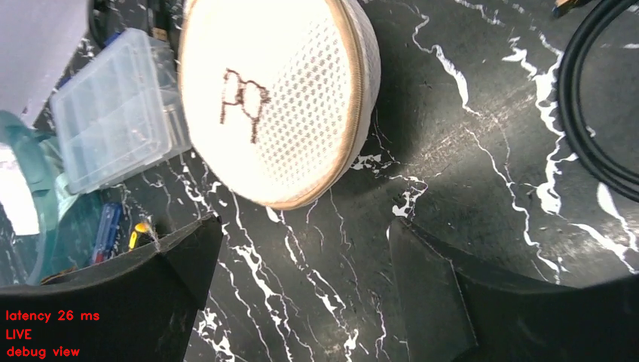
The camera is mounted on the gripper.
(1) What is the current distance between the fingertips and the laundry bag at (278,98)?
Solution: My estimate: 7.8 centimetres.
